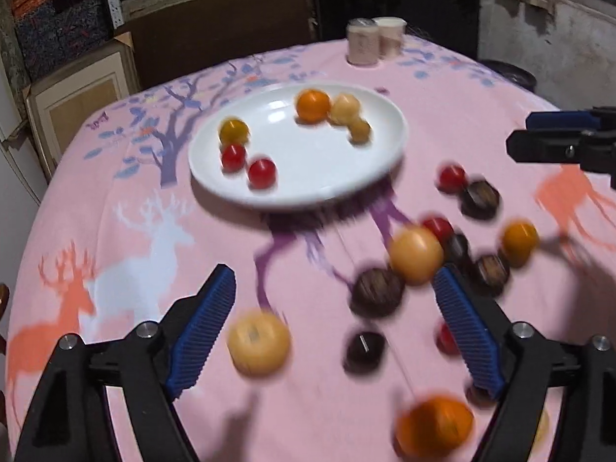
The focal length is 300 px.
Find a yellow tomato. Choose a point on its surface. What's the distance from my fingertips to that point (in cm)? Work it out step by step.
Where the fingertips would meet: at (334, 269), depth ~ 13.1 cm
Yellow tomato: at (233, 130), depth ~ 34.8 cm
Forward = object depth - fingertip depth = 34.8 - 13.1 = 21.7 cm
Right of the fingertips ~ -12.2 cm
Down from the fingertips ~ -10.7 cm
Distance = sqrt(forward**2 + right**2 + down**2) = sqrt(21.7**2 + (-12.2)**2 + (-10.7)**2) = 27.1 cm
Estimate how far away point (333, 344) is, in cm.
19.6
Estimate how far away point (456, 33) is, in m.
1.50
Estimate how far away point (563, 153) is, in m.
0.12
